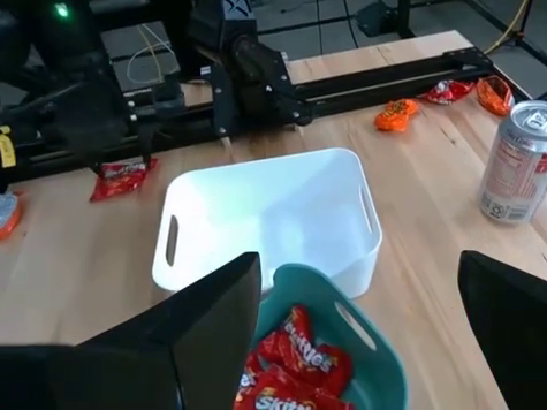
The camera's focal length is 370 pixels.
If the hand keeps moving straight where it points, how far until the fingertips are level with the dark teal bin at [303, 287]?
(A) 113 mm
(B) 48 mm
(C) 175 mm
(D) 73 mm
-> (C)
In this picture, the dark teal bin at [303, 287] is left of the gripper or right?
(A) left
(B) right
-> (A)
